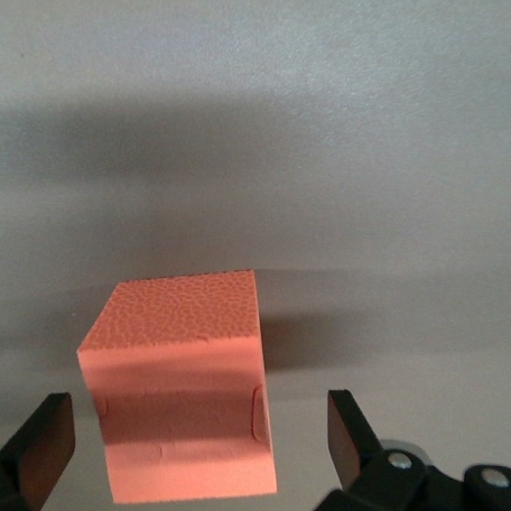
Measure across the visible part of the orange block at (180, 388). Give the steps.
Physical size ≈ 5.5 cm
Opposite edges: (93, 398), (265, 380)
Apparent size = √((265 - 93)² + (398 - 380)²) = 173 px
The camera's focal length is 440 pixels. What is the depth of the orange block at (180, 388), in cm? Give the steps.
Distance from the camera = focal length · physical size / apparent size = 440 · 5.5 / 173 = 14.0 cm
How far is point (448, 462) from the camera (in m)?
0.206
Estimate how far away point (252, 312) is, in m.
0.146
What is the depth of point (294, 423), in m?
0.201
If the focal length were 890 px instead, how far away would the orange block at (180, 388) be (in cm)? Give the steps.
Distance from the camera = focal length · physical size / apparent size = 890 · 5.5 / 173 = 28.3 cm
